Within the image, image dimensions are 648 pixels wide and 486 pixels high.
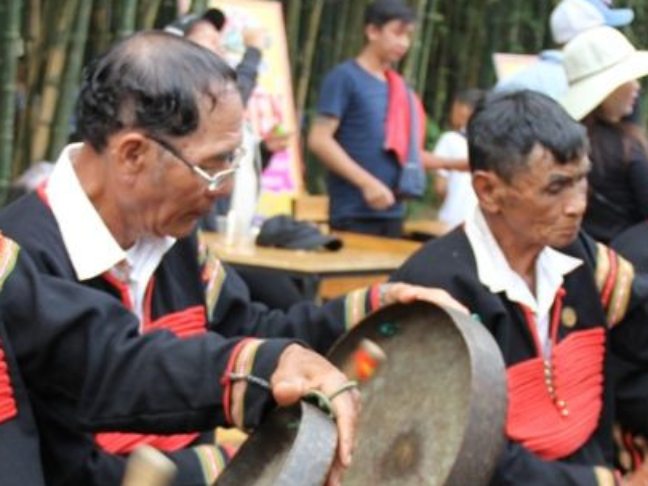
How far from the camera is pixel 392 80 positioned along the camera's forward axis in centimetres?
709

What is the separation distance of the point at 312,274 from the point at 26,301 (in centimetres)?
273

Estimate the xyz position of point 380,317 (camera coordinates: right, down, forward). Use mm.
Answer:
(113, 150, 2995)

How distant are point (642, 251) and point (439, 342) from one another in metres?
1.26

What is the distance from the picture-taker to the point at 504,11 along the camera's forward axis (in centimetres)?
1111

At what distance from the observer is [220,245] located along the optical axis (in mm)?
5631

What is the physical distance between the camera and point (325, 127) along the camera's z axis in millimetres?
6851

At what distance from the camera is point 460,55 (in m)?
11.5

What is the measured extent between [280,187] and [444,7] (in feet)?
13.6

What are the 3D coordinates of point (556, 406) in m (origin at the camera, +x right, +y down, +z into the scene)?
(0.52, 0.37, 3.34)

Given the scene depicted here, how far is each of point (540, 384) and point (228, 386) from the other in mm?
1096

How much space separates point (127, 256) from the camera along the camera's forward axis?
290 centimetres

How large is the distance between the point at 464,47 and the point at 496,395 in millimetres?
9072

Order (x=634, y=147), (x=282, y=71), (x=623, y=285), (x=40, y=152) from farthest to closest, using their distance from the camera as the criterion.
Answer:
(x=282, y=71)
(x=40, y=152)
(x=634, y=147)
(x=623, y=285)

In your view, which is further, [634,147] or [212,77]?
[634,147]

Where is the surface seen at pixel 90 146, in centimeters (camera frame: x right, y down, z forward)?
(-47, -19, 298)

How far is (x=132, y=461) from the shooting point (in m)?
2.09

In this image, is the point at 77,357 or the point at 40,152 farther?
the point at 40,152

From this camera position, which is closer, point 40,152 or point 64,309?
point 64,309

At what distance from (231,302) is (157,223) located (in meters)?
0.34

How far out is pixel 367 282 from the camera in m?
5.53

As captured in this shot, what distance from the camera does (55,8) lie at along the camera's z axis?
248 inches

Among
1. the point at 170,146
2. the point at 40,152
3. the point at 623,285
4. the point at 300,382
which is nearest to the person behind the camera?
the point at 300,382
